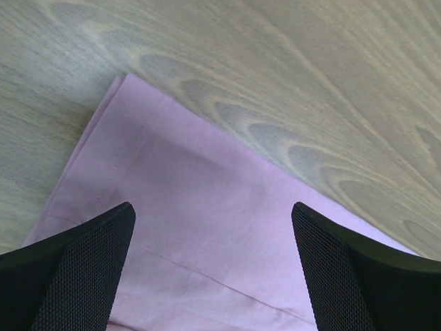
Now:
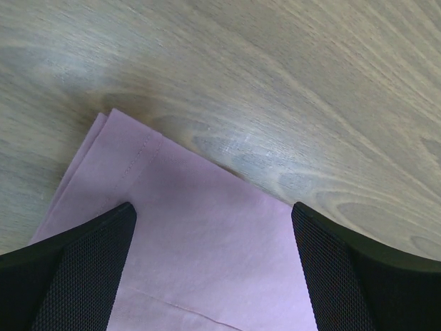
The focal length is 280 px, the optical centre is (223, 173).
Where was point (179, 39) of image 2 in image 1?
[210, 12]
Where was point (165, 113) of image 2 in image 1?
[192, 78]
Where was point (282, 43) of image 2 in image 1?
[297, 26]
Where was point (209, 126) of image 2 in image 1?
[230, 94]
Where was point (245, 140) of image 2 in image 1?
[261, 111]
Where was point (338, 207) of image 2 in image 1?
[340, 183]
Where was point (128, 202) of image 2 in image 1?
on the gripper
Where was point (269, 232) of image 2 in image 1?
[276, 200]
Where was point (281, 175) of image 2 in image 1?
[290, 146]
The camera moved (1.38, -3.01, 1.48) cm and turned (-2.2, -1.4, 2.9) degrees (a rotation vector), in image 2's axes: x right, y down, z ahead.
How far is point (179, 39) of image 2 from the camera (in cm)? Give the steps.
Match in image 1: (210, 12)
Lens distortion: small
Corrected for the turn = (210, 12) rotated by (2.2, 1.4, -2.9) degrees = (208, -2)
Disparity in y = -2 - 39 = -41 px
Pixels from centre = -2 - 173 = -175 px
Depth = (focal length * move down - pixels from centre * move ahead) / disparity = (280 * (-3.01) - (-175) * 1.48) / (-41) = (-842.8 - (-259)) / (-41) = -583.8 / (-41) = 14.2 cm
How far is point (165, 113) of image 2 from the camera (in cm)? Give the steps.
Match in image 1: (192, 78)
Lens distortion: small
Corrected for the turn = (192, 78) rotated by (2.2, 1.4, -2.9) degrees = (193, 68)
Disparity in y = 68 - 113 = -45 px
Pixels from centre = 68 - 173 = -105 px
Depth = (focal length * move down - pixels from centre * move ahead) / disparity = (280 * (-3.01) - (-105) * 1.48) / (-45) = (-842.8 - (-155.4)) / (-45) = -687.4 / (-45) = 15.3 cm
